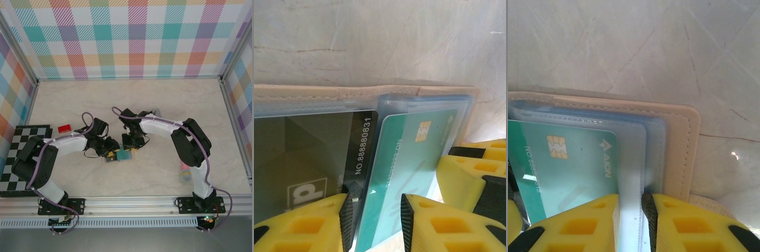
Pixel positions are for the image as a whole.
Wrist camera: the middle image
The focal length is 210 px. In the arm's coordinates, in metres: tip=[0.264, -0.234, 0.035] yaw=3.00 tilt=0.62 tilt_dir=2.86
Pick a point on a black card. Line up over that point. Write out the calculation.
Black card: pixel (361, 150)
Spot straight below the gripper: (368, 194)
Gap right in the picture ~ -0.002 m
Gap up in the picture ~ 0.027 m
Picture right, in the arm's axes = (cos(yaw), sin(yaw)) = (cos(3.00), sin(3.00)) = (-0.990, 0.141)
Picture up, in the arm's axes = (-sin(yaw), cos(yaw)) = (-0.141, -0.990)
Move = gap right * picture right + gap up * picture up = -0.002 * (-0.990, 0.141) + 0.027 * (-0.141, -0.990) = (-0.002, -0.027) m
Goal = tip + move = (0.264, -0.234) + (-0.002, -0.027) = (0.262, -0.261) m
Length of the move = sqrt((-0.002)**2 + (-0.027)**2) = 0.027 m
Lined up already (within 0.02 m)? 0.027 >= 0.02, so no
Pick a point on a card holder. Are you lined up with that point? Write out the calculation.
Card holder: pixel (289, 94)
Spot straight below the gripper: (368, 194)
Gap right in the picture ~ -0.023 m
Gap up in the picture ~ 0.053 m
Picture right, in the arm's axes = (cos(yaw), sin(yaw)) = (cos(3.00), sin(3.00)) = (-0.990, 0.141)
Picture up, in the arm's axes = (-sin(yaw), cos(yaw)) = (-0.141, -0.990)
Move = gap right * picture right + gap up * picture up = -0.023 * (-0.990, 0.141) + 0.053 * (-0.141, -0.990) = (0.015, -0.056) m
Goal = tip + move = (0.264, -0.234) + (0.015, -0.056) = (0.279, -0.290) m
Length of the move = sqrt(0.015**2 + (-0.056)**2) = 0.058 m
Lined up (within 0.02 m)? 0.058 >= 0.02, so no
